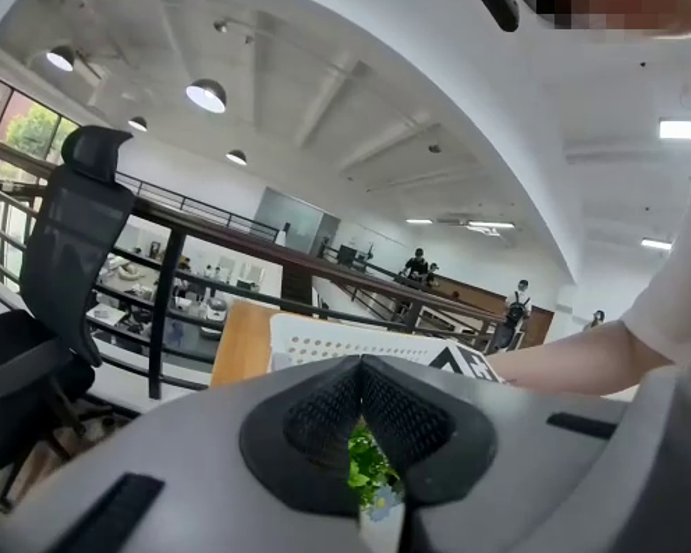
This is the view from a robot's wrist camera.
Of point 268,219 and point 491,144, nearest the camera position is point 491,144.
Of point 257,194 and point 305,126, nearest the camera position is point 305,126.
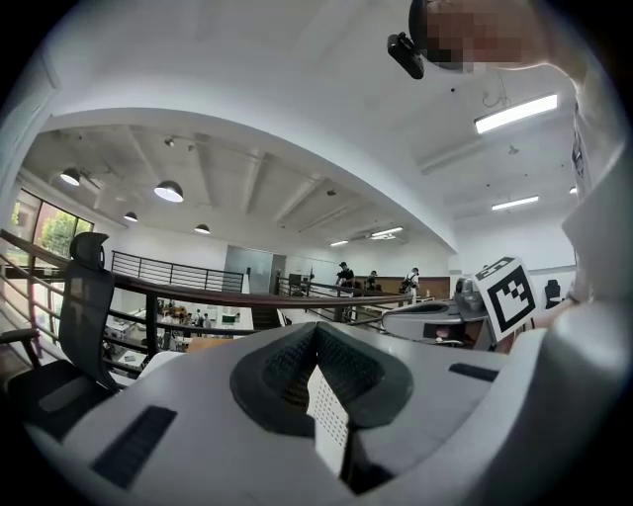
Of point 224,164 and point 311,158, nearest the camera position is point 311,158.
Of point 302,188 and point 392,258, nearest the camera position is point 302,188.
